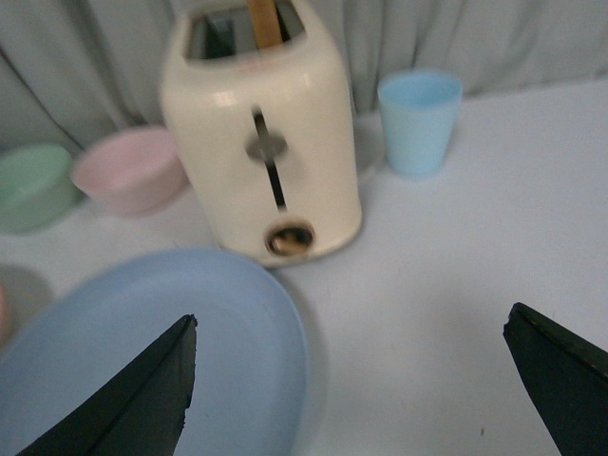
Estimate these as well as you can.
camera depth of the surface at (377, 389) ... 27.6 cm
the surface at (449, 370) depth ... 27.9 cm
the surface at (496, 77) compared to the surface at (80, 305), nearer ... The surface at (80, 305)
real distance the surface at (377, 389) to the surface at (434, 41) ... 36.5 cm
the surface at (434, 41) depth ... 41.4 cm
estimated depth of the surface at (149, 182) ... 44.3 cm
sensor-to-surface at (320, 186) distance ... 27.5 cm
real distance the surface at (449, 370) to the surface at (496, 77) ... 35.9 cm
